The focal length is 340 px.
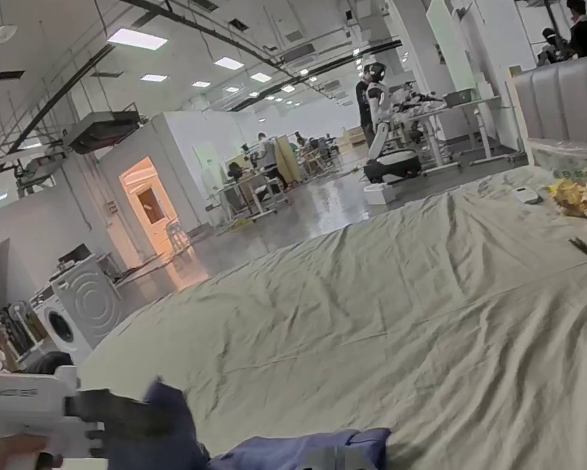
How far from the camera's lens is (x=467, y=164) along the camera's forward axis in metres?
3.676

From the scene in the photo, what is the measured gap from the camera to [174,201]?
736.3 centimetres

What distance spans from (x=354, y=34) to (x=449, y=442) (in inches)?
310.48

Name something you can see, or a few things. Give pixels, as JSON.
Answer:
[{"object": "clear bag", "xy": [583, 181]}]

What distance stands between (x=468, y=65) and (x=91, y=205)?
7.651m

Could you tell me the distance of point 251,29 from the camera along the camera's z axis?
7220 mm

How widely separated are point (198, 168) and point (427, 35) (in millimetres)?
5236

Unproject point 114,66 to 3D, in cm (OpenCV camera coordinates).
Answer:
(-409.8, -398.6, 667.4)

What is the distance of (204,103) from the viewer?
7.650 m

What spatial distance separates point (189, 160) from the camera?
7.222 meters

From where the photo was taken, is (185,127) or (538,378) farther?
(185,127)

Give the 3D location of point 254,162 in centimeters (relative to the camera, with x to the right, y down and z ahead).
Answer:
(-84.8, -155.1, 719.0)

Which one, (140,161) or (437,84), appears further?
(140,161)

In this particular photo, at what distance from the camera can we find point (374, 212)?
10.716 ft

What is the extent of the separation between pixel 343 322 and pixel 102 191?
8306mm

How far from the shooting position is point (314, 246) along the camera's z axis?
3.881 feet

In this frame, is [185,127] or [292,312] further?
[185,127]

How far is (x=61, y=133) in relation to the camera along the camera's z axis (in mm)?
6536
